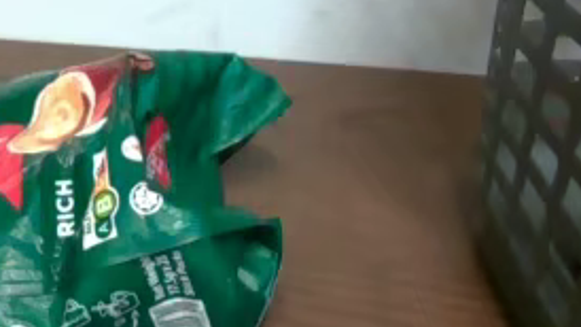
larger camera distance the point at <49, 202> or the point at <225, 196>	point at <225, 196>
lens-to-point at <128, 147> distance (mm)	283
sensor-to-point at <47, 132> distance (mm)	307
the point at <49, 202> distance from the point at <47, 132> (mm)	49
